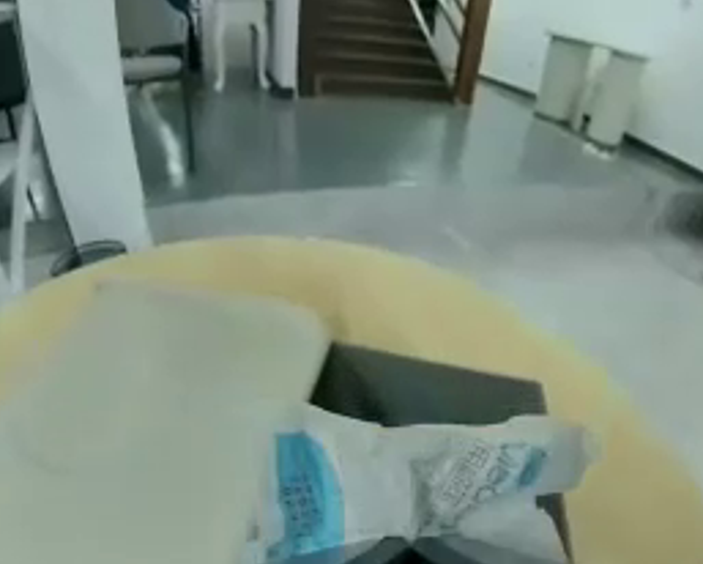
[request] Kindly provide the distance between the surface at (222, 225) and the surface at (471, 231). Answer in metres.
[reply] They're about 1.12 metres apart.
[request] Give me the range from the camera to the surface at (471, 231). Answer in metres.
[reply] I'd say 1.93 metres.
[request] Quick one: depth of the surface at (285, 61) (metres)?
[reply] The depth is 2.89 metres.
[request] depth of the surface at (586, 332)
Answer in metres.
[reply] About 1.49 metres.
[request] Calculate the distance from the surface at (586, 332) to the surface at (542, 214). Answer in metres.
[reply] Somewhere around 0.76 metres.
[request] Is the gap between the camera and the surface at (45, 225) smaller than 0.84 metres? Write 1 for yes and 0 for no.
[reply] 0
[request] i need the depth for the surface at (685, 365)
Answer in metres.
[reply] I'd estimate 1.35 metres.
